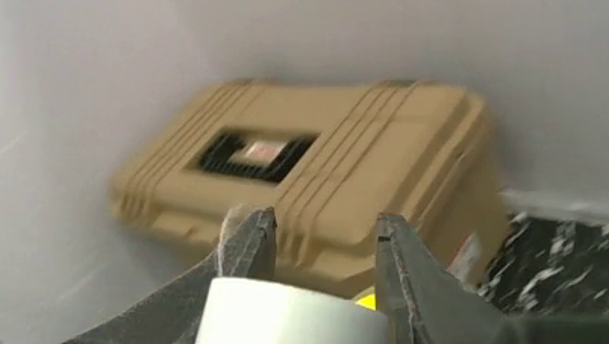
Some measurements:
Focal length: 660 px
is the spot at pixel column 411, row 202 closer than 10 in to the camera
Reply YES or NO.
NO.
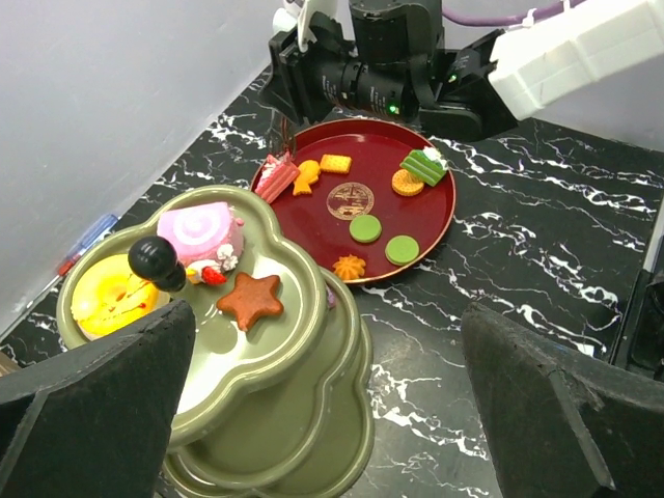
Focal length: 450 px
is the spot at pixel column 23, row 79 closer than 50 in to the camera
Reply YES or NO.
YES.
